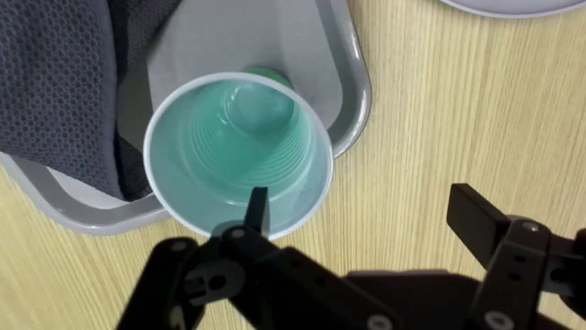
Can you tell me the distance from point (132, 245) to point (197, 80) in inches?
10.03

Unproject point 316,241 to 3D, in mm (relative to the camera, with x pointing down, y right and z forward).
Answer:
(80, 20, 334)

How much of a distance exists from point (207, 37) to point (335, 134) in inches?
4.91

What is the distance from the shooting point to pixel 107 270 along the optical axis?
34.9 cm

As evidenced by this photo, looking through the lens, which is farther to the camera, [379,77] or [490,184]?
[490,184]

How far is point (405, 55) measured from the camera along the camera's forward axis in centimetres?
26.0

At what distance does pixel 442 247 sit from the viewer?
0.34 m

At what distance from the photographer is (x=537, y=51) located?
0.853 feet

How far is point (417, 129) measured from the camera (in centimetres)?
28.6

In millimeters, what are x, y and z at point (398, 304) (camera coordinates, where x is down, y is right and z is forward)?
(35, 25, 82)

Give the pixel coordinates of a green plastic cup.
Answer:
(242, 156)

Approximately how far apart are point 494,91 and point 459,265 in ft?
0.60

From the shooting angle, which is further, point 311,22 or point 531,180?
point 531,180

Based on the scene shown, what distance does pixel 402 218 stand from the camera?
1.061 ft

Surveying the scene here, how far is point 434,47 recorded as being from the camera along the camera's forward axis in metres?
0.26

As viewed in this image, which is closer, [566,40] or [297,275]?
[297,275]

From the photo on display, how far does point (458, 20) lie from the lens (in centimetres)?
25.0

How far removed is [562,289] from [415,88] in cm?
19.0
